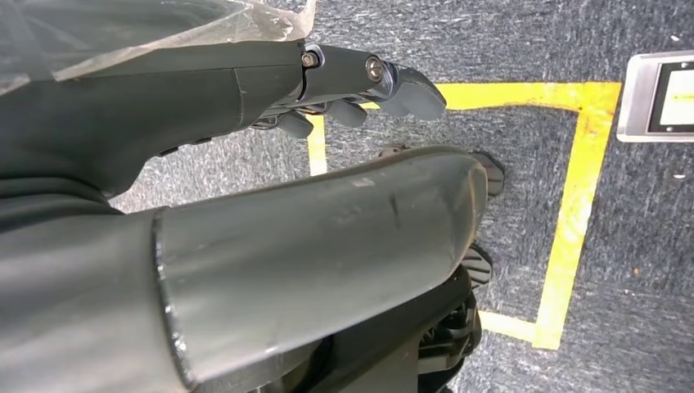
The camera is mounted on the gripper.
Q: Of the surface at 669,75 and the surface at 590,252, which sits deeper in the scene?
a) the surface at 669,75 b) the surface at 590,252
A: b)
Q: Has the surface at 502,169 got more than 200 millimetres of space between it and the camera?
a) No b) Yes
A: b)
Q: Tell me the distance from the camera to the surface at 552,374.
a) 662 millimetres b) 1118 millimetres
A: a)
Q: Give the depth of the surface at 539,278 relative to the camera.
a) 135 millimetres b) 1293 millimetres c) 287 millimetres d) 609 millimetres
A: d)
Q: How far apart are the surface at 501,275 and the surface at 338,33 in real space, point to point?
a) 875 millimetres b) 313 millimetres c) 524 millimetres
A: c)
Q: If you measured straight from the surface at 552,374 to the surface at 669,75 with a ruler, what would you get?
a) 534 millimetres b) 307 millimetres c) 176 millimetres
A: a)
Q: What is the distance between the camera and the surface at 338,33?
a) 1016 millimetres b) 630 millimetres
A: b)
